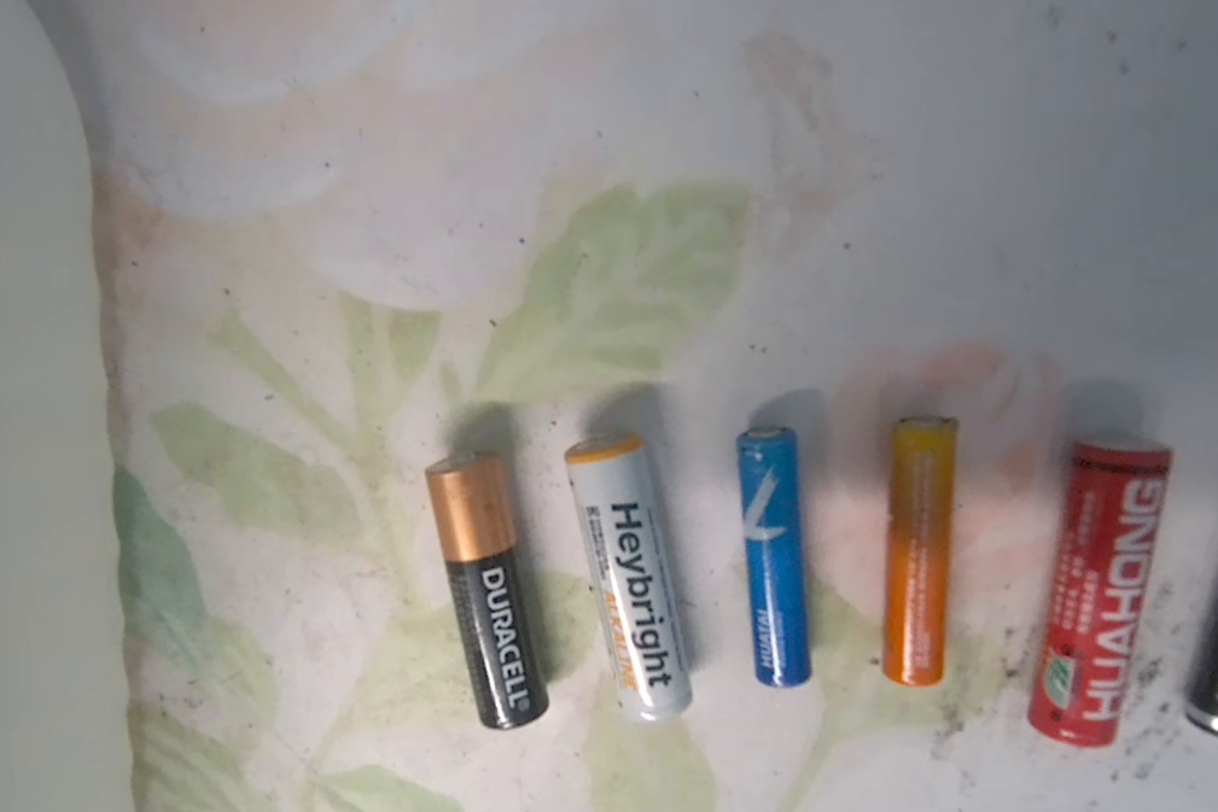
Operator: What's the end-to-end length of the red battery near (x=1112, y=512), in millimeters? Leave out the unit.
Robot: 48
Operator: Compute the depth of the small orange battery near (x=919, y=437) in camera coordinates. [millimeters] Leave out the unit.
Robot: 132
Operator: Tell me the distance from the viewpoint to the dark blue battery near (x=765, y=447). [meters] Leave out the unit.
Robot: 0.136
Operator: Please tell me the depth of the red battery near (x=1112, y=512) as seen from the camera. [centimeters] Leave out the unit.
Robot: 12.7
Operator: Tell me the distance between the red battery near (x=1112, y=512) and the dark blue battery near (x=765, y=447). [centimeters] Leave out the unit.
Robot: 5.4
